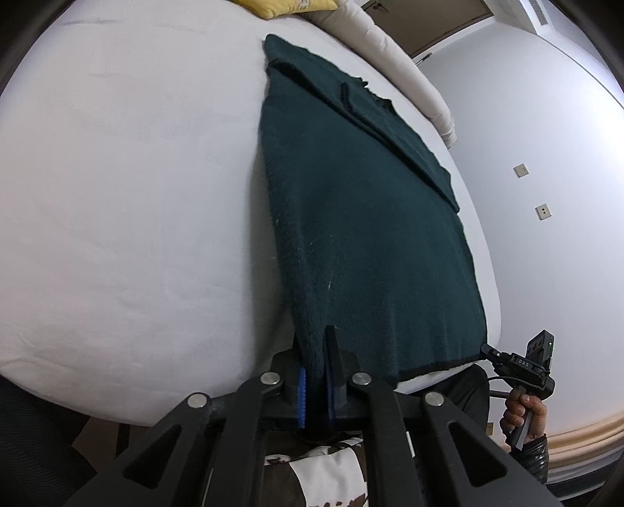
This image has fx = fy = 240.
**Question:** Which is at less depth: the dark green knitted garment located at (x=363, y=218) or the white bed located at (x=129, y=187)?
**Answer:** the white bed

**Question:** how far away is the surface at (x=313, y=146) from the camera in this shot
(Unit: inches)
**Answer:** approximately 7.3 in

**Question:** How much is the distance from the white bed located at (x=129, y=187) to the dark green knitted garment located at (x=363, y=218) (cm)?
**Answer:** approximately 16.5 cm

